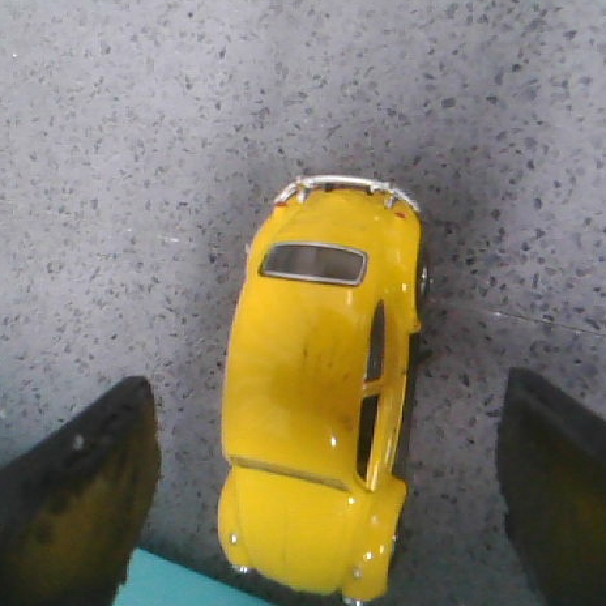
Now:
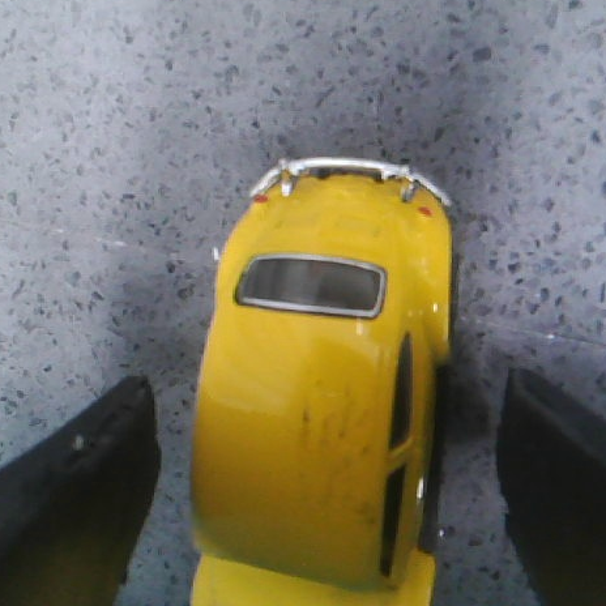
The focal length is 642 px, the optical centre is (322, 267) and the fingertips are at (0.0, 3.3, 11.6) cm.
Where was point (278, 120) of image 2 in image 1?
[298, 148]
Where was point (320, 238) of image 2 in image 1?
[322, 231]
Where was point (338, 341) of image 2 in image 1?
[330, 301]
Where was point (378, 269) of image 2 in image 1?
[361, 253]
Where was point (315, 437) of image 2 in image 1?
[311, 366]
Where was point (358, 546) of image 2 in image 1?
[340, 447]
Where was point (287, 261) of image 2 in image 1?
[298, 247]
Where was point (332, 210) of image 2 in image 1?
[332, 213]
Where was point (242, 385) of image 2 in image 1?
[263, 327]
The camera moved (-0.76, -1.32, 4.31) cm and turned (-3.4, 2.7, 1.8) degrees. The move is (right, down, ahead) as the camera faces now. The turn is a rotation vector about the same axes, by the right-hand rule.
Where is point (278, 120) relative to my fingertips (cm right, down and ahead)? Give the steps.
In image 1: (298, 148)
Lens distortion: small, but the point shifts too little to triangulate reliably
Estimated depth: about 14.4 cm
Right of the camera = (x - centre x) * depth / focal length = (278 - 322) * 14.4 / 642 = -1.0 cm
Down from the camera = (y - centre y) * depth / focal length = (120 - 267) * 14.4 / 642 = -3.3 cm
From the fingertips = (right, down, depth) - fingertips = (-1.0, -3.3, 14.4) - (0.0, 3.3, 11.6) = (-1.0, -6.6, 2.8) cm
Would the fingertips close on that exact spot? no
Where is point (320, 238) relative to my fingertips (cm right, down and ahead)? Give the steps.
In image 1: (322, 231)
Lens distortion: small
Without the rotation = (322, 231) rotated by (3.4, -2.7, -1.8) degrees = (290, 193)
Parallax in y = 193 - 238 = -45 px
Pixels from centre = 193 - 267 = -74 px
Depth = (focal length * move down - pixels from centre * move ahead) / parallax = (642 * (-1.32) - (-74) * 4.31) / (-45) = (-847.44 - (-318.94)) / (-45) = -528.5 / (-45) = 11.7 cm
Right of the camera = (x - centre x) * depth / focal length = (320 - 322) * 11.7 / 642 = 0.0 cm
Down from the camera = (y - centre y) * depth / focal length = (238 - 267) * 11.7 / 642 = -0.5 cm
From the fingertips = (right, down, depth) - fingertips = (0.0, -0.5, 11.7) - (0.0, 3.3, 11.6) = (0.0, -3.8, 0.1) cm
Would the fingertips close on that exact spot? no
